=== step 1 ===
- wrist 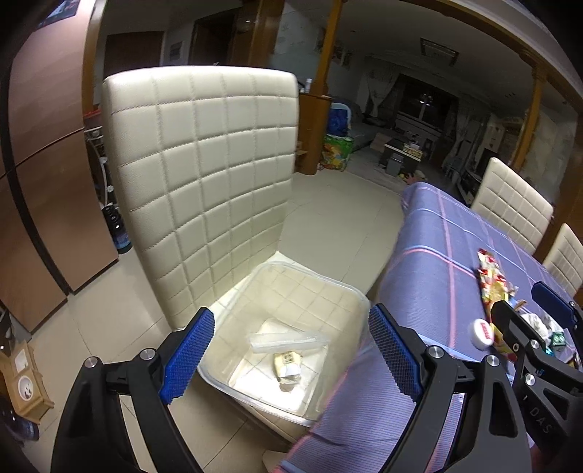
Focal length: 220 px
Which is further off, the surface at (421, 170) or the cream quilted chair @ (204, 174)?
the surface at (421, 170)
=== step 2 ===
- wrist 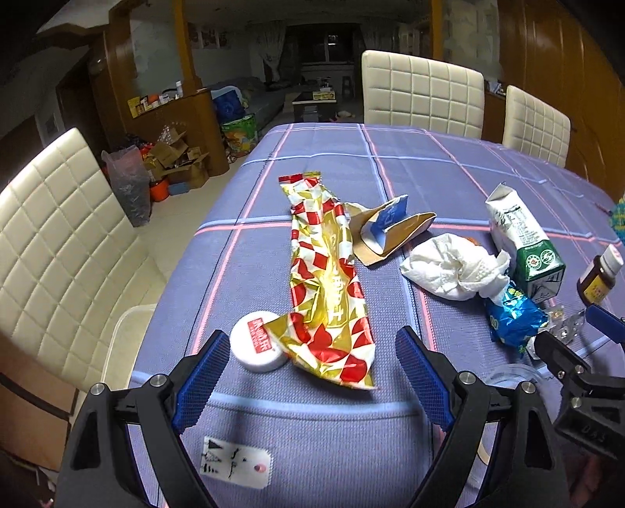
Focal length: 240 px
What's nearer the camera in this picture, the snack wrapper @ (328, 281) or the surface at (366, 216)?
the snack wrapper @ (328, 281)
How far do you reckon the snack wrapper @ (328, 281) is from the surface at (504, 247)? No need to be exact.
16 cm
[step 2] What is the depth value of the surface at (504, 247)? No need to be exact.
16 cm
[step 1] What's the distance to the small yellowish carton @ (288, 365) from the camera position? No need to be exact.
40 cm
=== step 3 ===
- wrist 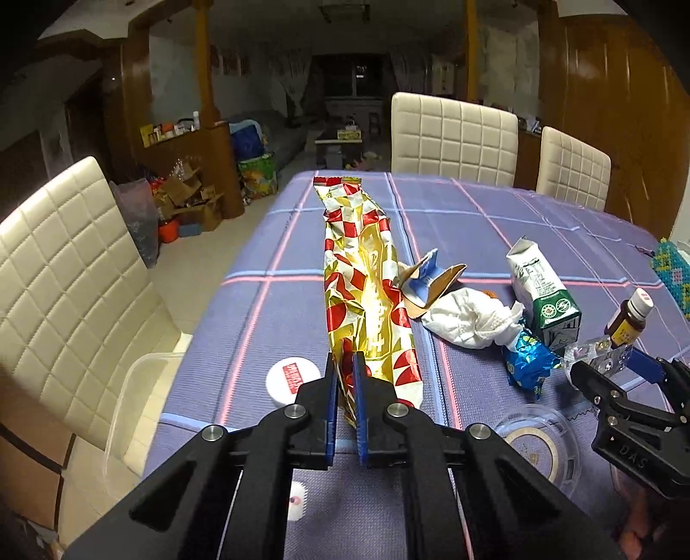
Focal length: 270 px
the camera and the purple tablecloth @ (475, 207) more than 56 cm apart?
no
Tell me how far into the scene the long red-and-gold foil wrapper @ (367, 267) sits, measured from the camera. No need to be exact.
17 cm
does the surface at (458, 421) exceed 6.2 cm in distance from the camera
yes
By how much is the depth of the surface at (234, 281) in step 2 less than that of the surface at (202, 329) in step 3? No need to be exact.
4 cm
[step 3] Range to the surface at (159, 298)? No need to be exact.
51 cm
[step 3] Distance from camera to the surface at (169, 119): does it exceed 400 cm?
no
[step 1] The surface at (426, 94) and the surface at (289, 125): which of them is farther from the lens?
the surface at (426, 94)
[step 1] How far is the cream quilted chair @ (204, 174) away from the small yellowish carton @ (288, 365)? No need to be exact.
38 cm
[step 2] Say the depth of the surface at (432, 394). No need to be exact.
7 cm
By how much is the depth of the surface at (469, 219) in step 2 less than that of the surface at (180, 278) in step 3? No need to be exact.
134 cm
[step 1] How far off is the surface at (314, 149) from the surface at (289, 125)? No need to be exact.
193 cm
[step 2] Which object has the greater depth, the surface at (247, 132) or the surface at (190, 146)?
the surface at (247, 132)
